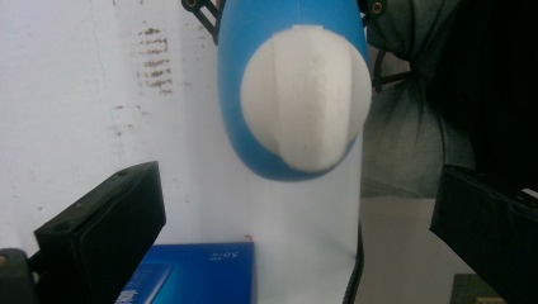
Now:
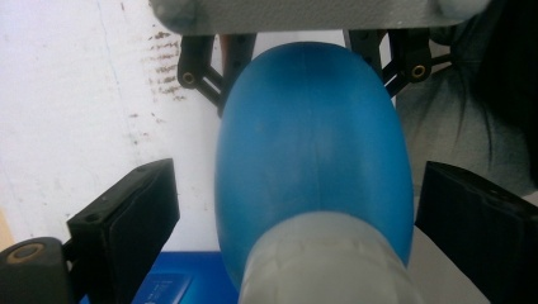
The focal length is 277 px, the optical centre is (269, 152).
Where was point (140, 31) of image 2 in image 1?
[130, 26]
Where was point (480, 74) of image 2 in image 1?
[434, 84]
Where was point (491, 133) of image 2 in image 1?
[444, 136]
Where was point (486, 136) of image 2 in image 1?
[440, 138]
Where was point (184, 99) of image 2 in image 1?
[170, 93]
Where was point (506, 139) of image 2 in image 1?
[456, 142]
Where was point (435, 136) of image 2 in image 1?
[398, 138]
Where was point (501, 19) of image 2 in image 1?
[449, 39]
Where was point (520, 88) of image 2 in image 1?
[465, 96]
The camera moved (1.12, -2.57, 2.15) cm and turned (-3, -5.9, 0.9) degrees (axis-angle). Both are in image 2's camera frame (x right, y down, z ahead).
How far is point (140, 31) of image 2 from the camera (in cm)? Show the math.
Match in image 1: (130, 26)
Lens distortion: small
Without the rotation = (130, 26) rotated by (3, 5.9, -0.9) degrees = (159, 16)
Shift in x = 159 − 140 = 19 px
Pixels from centre = 159 − 269 = -110 px
Depth = (focal length × move right − pixels from centre × move ahead) / shift = (277 × 1.12 − (-110) × 2.15) / 19 = (310.24 − (-236.5)) / 19 = 546.74 / 19 = 28.8 cm
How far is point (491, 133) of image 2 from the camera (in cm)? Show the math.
Match in image 1: (444, 136)
Lens distortion: small
Without the rotation = (444, 136) rotated by (3, 5.9, -0.9) degrees = (487, 116)
Shift in y = 116 − 133 = -17 px
Pixels from centre = 116 − 152 = -36 px
Depth = (focal length × move down − pixels from centre × move ahead) / shift = (277 × (-2.57) − (-36) × 2.15) / (-17) = (-711.89 − (-77.4)) / (-17) = -634.49 / (-17) = 37.3 cm
